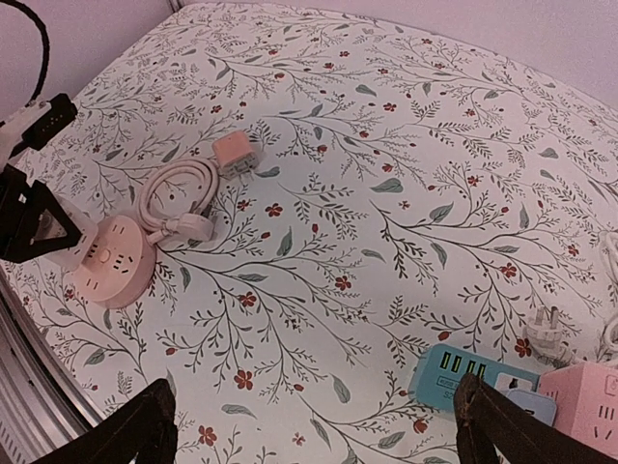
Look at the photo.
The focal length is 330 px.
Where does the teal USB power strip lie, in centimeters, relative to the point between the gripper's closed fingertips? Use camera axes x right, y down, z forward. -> (9.8, 5.0, 12.6)
